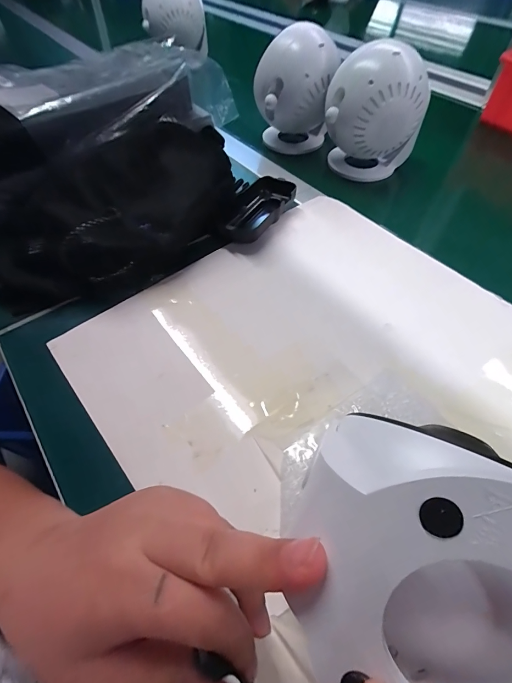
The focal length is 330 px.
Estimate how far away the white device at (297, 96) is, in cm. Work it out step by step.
Edges: (308, 21), (280, 153)
Actual span ≈ 18.3 cm
Span in the image = √((308 − 280)² + (153 − 21)²) = 135 px
Depth = focal length × actual span ÷ span in the image = 330 × 18.3 ÷ 135 = 44.7 cm
